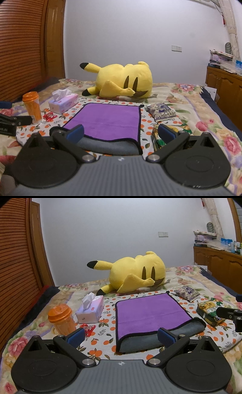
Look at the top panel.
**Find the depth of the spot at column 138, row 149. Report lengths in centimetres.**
28.2

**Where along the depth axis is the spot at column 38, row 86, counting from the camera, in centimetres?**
76.9

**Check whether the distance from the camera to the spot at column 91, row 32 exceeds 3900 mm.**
no

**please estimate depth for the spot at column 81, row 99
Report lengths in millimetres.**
677

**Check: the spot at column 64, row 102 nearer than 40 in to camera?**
yes

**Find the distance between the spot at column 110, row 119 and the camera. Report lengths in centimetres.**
46.6

